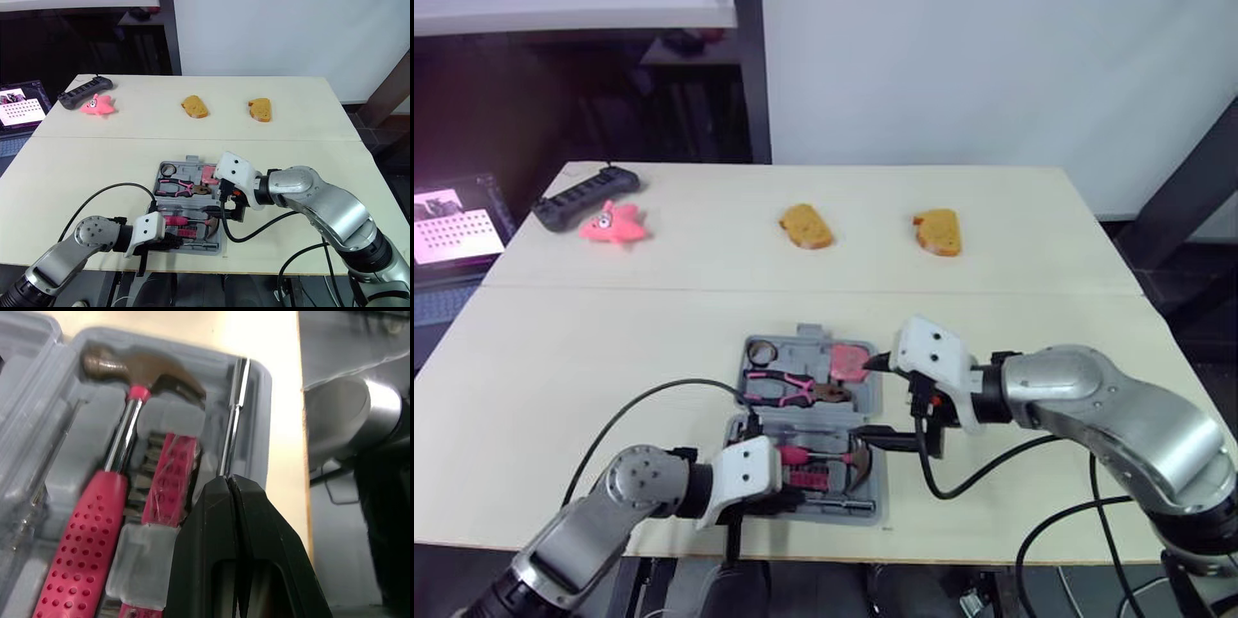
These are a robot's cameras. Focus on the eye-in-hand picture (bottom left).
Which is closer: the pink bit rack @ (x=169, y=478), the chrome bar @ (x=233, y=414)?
the pink bit rack
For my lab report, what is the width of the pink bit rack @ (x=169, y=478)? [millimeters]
roughly 17 mm
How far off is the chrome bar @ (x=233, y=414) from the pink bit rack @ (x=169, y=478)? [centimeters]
roughly 5.0 cm
